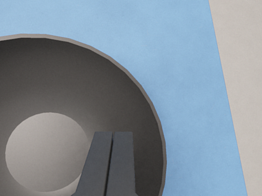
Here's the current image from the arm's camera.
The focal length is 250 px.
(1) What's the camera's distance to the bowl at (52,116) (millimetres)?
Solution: 253 millimetres
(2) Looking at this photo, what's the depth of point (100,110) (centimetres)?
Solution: 25.2 centimetres
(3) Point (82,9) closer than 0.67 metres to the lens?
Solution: yes
